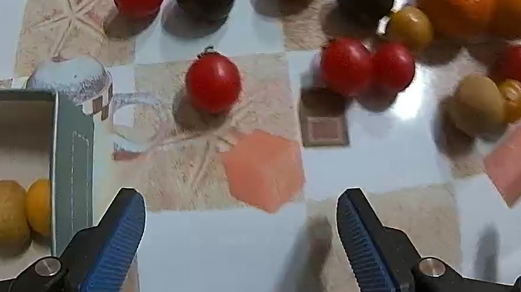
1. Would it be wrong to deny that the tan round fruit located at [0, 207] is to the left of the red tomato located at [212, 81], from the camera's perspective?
yes
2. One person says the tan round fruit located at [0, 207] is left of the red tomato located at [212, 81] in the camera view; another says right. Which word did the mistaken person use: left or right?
right
